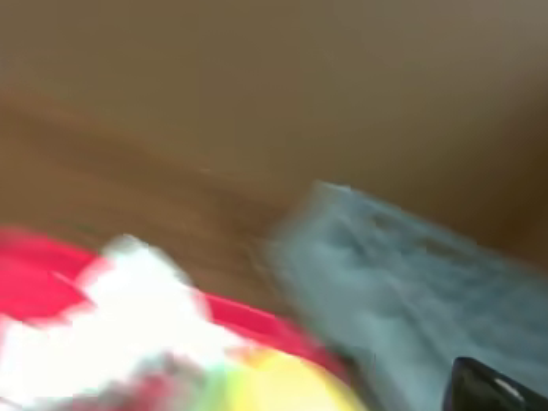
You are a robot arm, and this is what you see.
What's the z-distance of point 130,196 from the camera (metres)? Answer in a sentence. I'd say 0.498 m.
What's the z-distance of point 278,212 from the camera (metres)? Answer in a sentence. I'd say 0.704 m.
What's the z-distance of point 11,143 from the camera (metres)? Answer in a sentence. I'd say 0.444 m.
